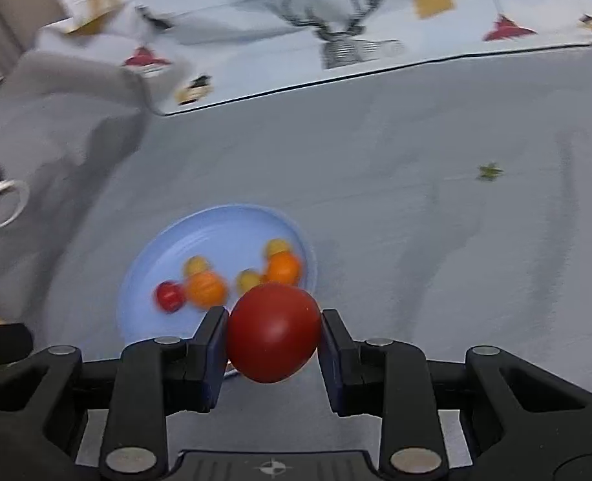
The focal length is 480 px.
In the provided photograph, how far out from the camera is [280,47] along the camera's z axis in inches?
27.82

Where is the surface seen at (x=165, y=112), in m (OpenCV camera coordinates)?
(-0.201, -0.197, 0.707)

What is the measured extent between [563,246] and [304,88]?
1.343 ft

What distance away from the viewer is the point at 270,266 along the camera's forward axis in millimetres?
445

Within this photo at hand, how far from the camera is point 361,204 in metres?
0.49

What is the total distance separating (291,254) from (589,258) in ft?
0.90

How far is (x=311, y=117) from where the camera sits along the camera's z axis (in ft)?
1.99

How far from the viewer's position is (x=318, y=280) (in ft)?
1.49

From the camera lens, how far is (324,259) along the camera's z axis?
0.47 meters

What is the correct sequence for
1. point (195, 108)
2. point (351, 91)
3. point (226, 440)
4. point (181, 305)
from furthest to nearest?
point (195, 108) > point (351, 91) > point (181, 305) > point (226, 440)

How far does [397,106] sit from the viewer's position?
22.47 inches

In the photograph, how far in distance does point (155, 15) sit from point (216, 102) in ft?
0.60

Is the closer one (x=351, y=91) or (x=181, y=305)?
(x=181, y=305)

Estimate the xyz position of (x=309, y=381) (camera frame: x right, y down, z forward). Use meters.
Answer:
(0.012, 0.117, 0.391)

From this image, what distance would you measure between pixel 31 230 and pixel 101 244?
3.91 inches

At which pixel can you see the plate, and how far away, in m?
(203, 236), 0.515 m

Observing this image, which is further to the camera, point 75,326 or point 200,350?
point 75,326

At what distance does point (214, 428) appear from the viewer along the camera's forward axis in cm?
38.6

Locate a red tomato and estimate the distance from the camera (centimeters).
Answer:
(274, 333), 13.1 centimeters
